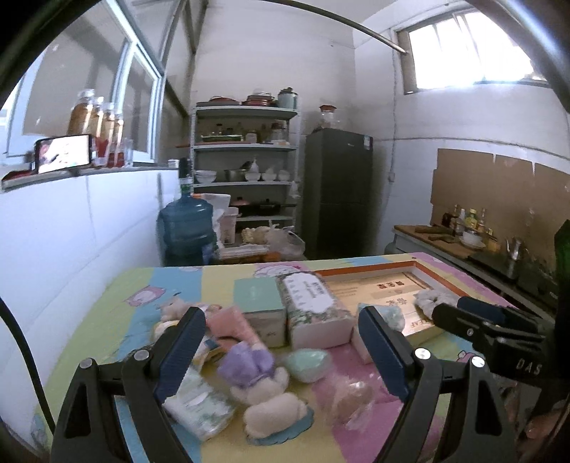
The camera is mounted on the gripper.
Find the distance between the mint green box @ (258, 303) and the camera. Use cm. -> 26.9 cm.
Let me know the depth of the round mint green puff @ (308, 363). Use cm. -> 20.8 cm.
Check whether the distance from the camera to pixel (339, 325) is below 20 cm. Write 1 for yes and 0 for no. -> 0
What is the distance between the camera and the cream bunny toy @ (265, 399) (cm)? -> 17.2 cm.
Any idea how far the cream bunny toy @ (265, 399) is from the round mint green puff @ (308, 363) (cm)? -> 6.0 cm.
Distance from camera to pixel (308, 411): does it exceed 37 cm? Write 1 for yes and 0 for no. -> 0
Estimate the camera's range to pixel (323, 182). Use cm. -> 190.9 cm.
